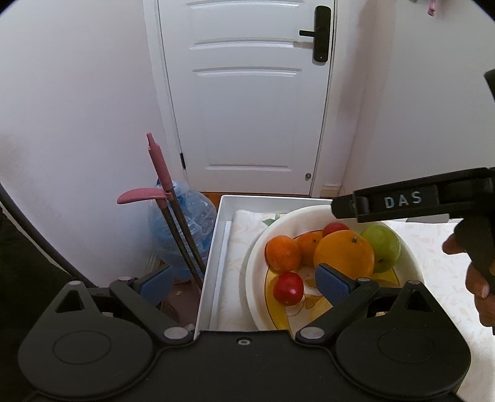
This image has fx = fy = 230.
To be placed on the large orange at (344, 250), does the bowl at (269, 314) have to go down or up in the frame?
up
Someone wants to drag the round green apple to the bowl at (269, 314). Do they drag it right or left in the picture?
left
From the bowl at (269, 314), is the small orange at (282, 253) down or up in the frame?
up
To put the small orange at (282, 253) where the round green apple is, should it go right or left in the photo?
right
